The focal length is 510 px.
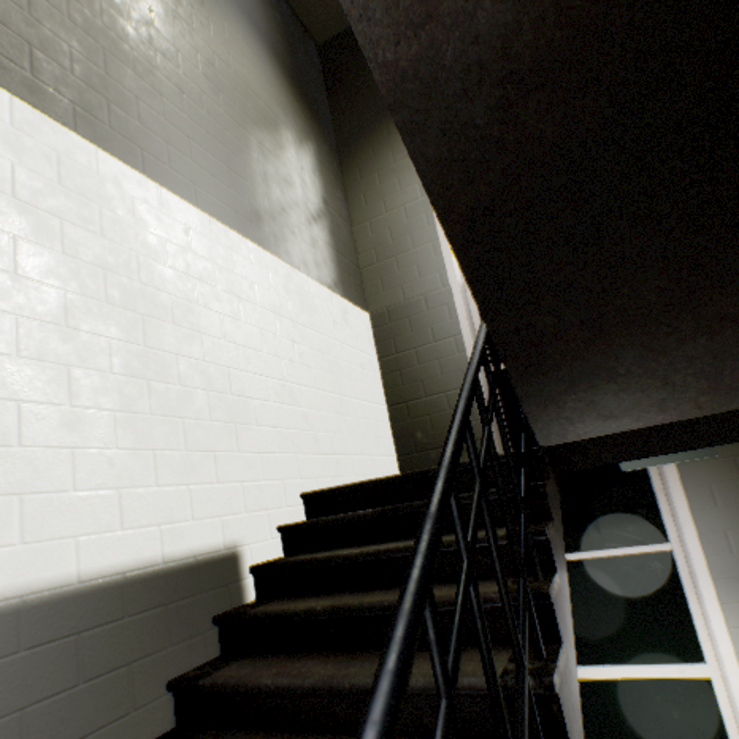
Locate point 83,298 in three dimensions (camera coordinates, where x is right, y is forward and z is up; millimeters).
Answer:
(-1235, 2127, 302)

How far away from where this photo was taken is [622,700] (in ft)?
13.2

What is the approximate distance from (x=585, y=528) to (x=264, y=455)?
2.91 m

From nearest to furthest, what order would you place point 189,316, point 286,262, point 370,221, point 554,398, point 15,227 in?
point 15,227, point 554,398, point 189,316, point 286,262, point 370,221

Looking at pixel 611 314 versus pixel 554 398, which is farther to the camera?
pixel 554 398

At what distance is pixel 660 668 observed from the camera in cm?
394

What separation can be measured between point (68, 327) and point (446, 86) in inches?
65.8

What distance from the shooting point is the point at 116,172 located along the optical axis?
2.53 metres

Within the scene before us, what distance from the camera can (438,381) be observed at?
4882mm

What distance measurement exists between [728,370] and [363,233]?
3.94m

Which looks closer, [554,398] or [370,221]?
[554,398]

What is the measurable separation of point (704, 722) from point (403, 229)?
482 centimetres

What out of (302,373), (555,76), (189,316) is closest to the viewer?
(555,76)

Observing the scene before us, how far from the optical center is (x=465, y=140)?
1502mm

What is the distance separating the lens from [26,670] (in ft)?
5.01

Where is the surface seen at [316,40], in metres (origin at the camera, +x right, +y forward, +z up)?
(-0.64, 6.05, 3.82)

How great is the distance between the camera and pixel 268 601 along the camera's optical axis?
96.1 inches

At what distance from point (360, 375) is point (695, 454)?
259 cm

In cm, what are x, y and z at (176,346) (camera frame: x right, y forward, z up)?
(-100, 257, 12)

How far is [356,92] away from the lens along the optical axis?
19.1ft

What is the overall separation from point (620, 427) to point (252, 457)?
75.9 inches

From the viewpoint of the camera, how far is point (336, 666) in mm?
1827

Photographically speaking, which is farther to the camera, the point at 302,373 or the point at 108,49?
the point at 302,373
